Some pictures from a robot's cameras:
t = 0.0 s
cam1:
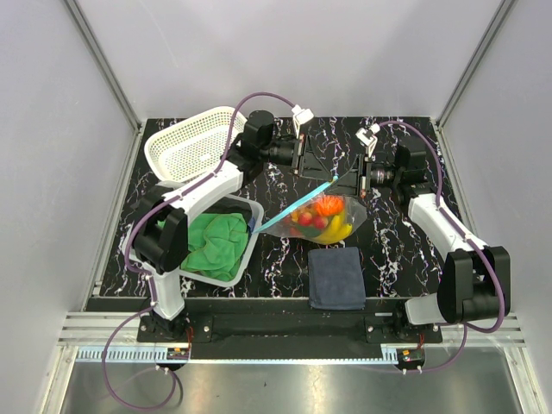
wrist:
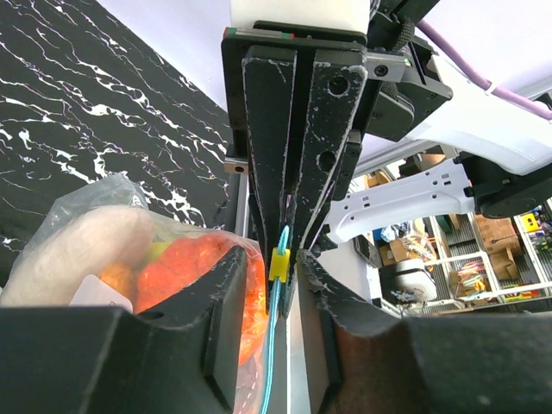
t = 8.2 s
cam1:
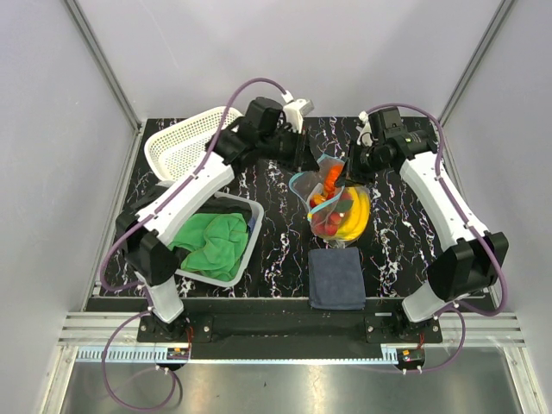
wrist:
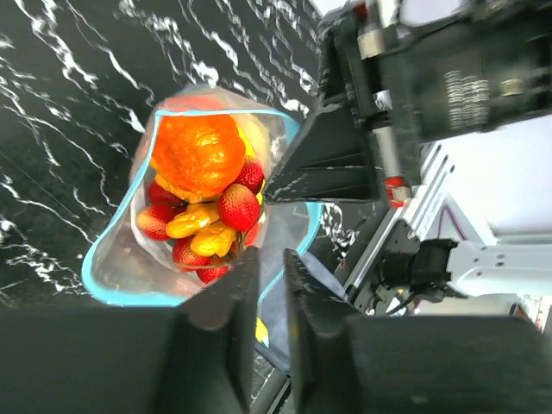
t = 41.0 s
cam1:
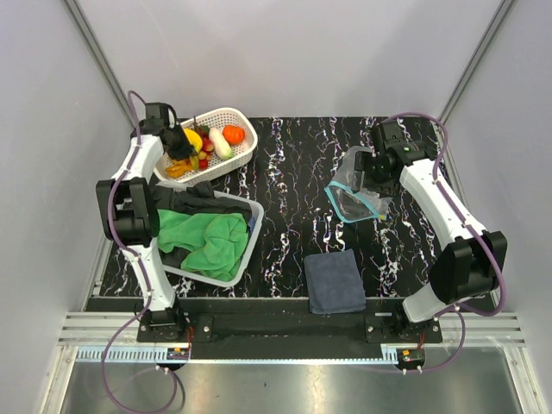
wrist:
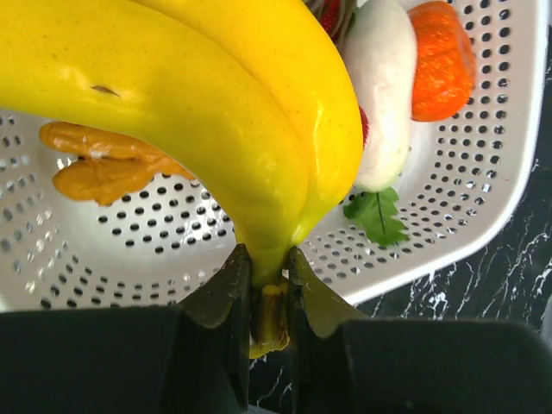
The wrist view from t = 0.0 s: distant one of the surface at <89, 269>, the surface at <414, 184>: The surface at <414, 184>
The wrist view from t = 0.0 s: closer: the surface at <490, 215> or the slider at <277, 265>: The slider at <277, 265>
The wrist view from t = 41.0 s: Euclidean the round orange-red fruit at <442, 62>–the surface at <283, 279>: 18.9 cm
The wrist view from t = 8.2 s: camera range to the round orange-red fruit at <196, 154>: 24.9 cm
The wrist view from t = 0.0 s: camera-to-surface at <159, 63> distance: 55.0 cm
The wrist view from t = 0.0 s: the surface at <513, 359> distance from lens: 3.1 cm
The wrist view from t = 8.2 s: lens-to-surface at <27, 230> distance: 34.5 cm
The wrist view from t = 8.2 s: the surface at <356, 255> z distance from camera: 57.1 cm
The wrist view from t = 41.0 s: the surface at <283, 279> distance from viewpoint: 13.2 cm
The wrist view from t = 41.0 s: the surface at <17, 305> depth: 14.9 cm
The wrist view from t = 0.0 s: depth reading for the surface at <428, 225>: 382.8 cm
